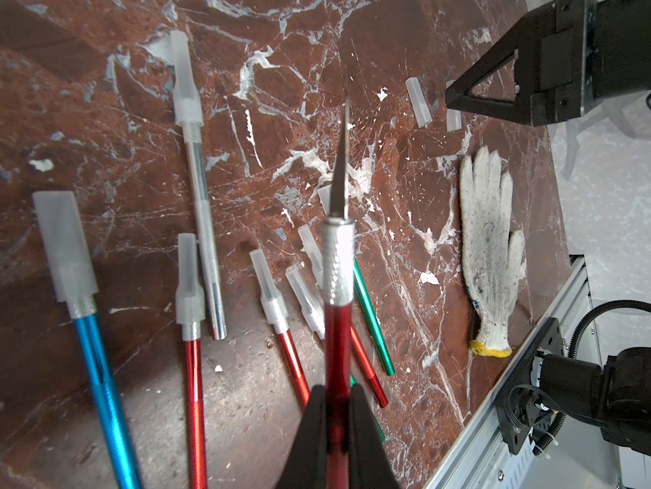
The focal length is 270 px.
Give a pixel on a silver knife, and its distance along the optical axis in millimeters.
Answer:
(205,238), 142 millimeters

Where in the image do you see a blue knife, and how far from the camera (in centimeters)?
[96, 360], 11.6 centimeters

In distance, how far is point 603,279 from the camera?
51.7cm

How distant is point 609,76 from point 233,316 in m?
0.26

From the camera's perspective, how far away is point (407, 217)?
0.789ft

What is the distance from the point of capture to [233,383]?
0.15 m

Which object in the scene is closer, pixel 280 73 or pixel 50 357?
pixel 50 357

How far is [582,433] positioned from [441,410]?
1.449 feet

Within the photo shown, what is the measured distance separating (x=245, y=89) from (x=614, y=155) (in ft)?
2.05

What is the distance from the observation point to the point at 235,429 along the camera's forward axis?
15.2cm

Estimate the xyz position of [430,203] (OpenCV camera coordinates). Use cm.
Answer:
(10.1, -3.7, 26.0)

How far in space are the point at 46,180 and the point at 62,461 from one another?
107mm

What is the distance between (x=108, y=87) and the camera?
0.13 m

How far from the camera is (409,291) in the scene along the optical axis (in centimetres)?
23.6

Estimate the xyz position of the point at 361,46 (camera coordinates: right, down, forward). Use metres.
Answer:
(0.030, -0.150, 0.220)

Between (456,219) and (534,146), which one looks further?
(534,146)

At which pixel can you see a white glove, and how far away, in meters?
(489,238), 0.309 meters

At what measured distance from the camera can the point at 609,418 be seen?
265 mm

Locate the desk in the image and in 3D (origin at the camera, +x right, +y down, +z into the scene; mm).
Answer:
(74, 106), at (-108, -56, 123)

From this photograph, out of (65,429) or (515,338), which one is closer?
(65,429)

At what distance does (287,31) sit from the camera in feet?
0.60

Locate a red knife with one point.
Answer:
(338, 338)
